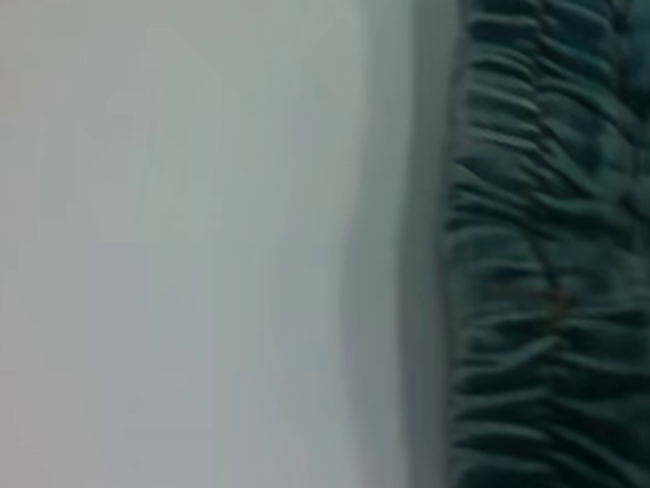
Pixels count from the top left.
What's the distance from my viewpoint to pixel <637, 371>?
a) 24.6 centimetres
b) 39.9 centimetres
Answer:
a
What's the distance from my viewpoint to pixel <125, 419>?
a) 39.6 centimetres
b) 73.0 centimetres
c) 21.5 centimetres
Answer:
c
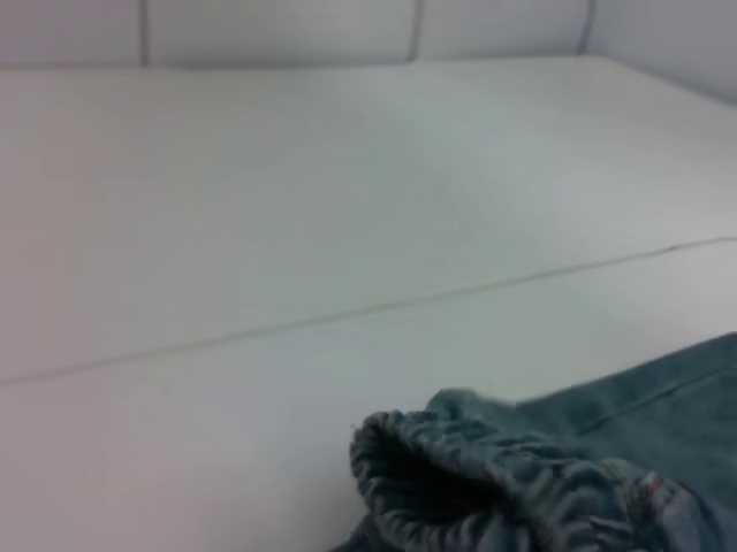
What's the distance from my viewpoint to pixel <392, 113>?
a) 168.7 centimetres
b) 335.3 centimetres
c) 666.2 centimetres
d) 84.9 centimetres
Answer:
d
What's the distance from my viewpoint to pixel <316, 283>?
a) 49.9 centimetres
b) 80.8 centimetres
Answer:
a
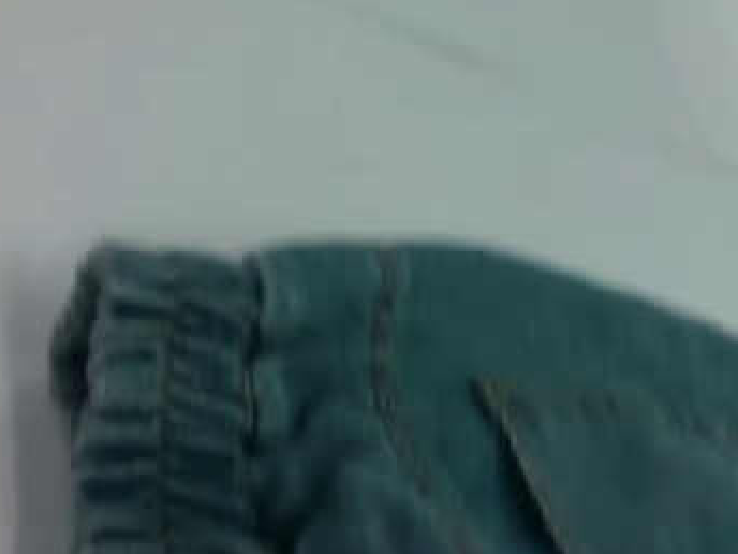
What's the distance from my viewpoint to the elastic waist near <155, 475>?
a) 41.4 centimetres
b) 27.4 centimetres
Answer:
b
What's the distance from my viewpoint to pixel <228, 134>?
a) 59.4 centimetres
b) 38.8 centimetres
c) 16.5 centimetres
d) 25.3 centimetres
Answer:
b
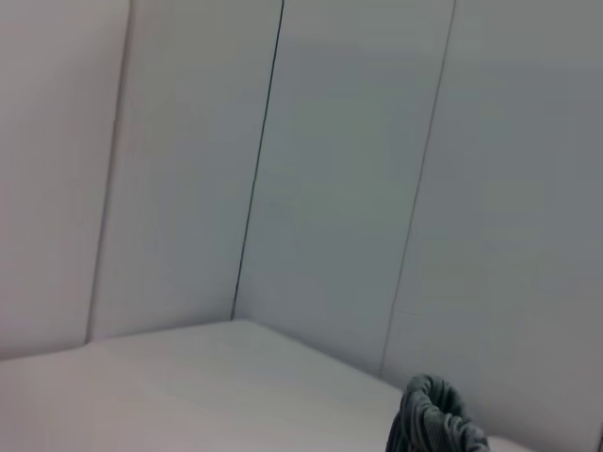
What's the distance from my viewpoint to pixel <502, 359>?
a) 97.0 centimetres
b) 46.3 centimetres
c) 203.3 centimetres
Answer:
a
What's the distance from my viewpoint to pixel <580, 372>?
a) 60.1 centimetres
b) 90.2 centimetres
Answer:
b
